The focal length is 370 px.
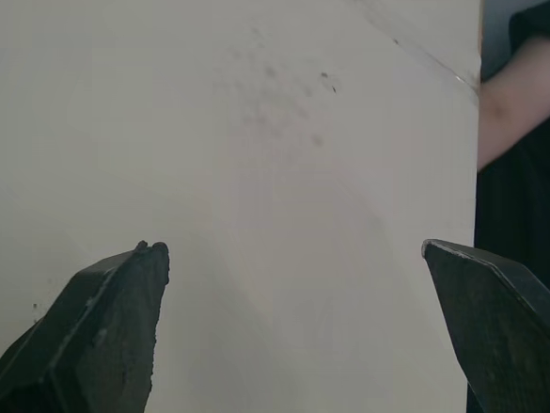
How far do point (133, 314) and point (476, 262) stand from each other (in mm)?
72

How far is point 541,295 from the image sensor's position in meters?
0.064

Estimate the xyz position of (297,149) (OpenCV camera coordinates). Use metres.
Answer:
(0.012, -0.032, 0.205)

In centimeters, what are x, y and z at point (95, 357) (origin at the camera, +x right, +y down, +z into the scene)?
(-2.9, 2.5, 5.8)

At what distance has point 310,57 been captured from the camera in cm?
25.1

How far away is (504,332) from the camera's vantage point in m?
0.066

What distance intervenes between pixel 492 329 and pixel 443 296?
20 millimetres

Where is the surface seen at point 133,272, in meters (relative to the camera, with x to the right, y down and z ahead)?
(-0.030, 0.014, 0.076)

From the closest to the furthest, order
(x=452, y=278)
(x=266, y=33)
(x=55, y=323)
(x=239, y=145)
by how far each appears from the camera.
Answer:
(x=55, y=323) → (x=452, y=278) → (x=239, y=145) → (x=266, y=33)

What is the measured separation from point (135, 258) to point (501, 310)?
7.4cm

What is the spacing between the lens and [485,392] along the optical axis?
7.2 centimetres

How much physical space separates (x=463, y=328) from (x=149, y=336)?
0.232ft

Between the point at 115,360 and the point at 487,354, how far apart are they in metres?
0.071

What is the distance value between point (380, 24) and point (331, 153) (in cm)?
17.1

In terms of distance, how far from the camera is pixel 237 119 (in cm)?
19.6

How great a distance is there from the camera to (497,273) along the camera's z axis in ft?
0.227

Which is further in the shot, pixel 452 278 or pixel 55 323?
pixel 452 278

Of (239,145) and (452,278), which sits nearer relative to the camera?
(452,278)

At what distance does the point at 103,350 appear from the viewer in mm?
61

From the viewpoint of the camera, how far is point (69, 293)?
0.065 metres

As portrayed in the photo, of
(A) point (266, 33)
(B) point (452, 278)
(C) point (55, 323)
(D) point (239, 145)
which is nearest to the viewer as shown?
(C) point (55, 323)

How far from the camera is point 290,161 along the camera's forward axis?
7.81 inches
